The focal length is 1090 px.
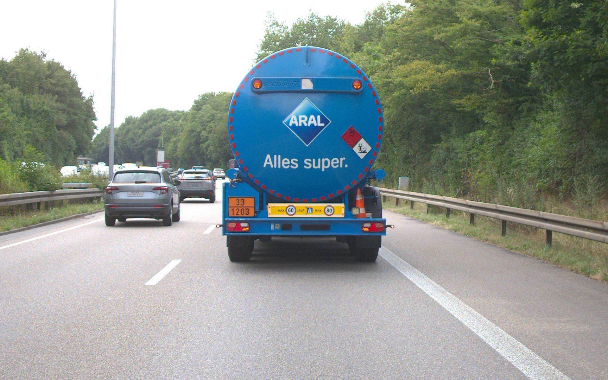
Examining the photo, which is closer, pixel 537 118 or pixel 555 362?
pixel 555 362

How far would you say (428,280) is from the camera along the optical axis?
15.1 metres

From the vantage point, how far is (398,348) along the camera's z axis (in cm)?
941

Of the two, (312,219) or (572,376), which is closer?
(572,376)

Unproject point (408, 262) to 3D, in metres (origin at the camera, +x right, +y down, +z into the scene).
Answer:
(1.78, 1.26, 18.07)

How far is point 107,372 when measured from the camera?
804cm

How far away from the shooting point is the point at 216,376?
809 centimetres

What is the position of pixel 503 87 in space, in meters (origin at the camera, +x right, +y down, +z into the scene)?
(7.64, -3.71, 41.09)

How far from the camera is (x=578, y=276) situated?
52.4ft

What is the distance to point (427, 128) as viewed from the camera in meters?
56.1

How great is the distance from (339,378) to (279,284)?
6641 mm

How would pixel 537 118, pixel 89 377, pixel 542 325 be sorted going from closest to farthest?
pixel 89 377
pixel 542 325
pixel 537 118

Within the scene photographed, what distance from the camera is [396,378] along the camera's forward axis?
8.06 metres

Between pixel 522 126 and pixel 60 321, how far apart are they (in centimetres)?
3326

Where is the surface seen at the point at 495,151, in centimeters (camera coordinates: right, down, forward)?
(784, -140, 4393)

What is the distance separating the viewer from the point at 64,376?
26.2 feet

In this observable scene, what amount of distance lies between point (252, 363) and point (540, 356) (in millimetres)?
2427

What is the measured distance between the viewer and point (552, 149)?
3457cm

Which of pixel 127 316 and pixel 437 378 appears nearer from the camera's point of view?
pixel 437 378

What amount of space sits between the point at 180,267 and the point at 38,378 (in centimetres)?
909

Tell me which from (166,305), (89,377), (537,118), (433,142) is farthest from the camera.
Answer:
(433,142)

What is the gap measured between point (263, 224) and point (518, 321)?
5202 mm

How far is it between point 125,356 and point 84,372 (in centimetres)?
68
